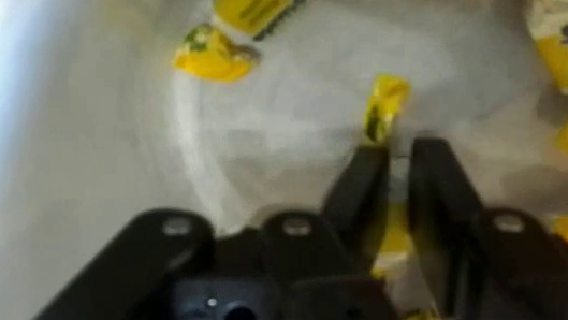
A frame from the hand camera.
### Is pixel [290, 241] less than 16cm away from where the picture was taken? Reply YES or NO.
YES

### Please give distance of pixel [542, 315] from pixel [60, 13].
8.5cm

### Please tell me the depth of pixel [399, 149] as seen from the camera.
17.6cm

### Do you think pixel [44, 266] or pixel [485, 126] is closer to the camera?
pixel [44, 266]

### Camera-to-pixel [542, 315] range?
9.9cm

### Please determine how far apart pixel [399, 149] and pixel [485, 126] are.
1.9cm

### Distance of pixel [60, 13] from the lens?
12.6cm

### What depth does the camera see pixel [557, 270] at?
11.1cm

